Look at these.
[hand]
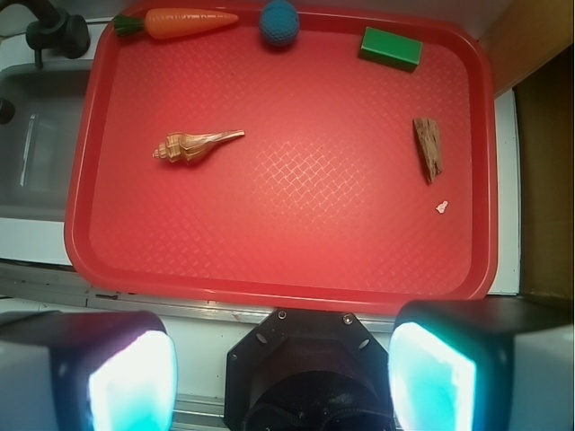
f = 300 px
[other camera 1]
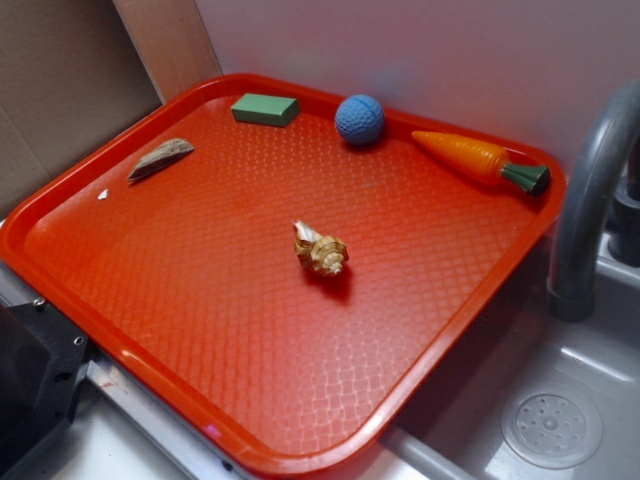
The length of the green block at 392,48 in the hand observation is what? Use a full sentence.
In real life, the green block at 392,48 in the hand observation is about 2.4 inches long.

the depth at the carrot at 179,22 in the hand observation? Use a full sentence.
The distance from the camera to the carrot at 179,22 in the hand observation is 11.7 inches.

